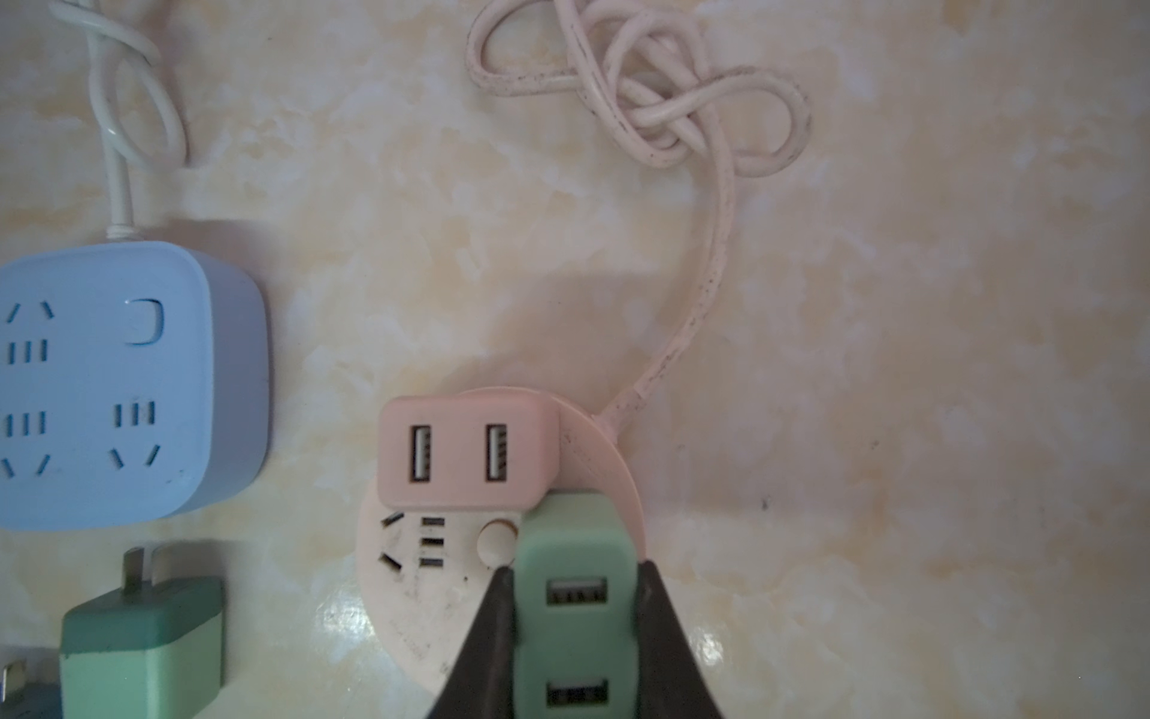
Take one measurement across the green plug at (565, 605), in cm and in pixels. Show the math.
True size ≈ 2.2 cm
Edges: (515, 605), (634, 605)
Apparent size = 634 - 515 = 119 px
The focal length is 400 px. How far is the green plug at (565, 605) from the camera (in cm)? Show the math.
Depth = focal length · true size / apparent size = 400 · 2.2 / 119 = 7.4 cm
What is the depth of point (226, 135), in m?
0.184
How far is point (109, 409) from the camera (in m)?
0.144
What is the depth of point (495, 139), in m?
0.178
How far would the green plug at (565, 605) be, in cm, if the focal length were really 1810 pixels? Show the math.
Depth = focal length · true size / apparent size = 1810 · 2.2 / 119 = 33.5 cm
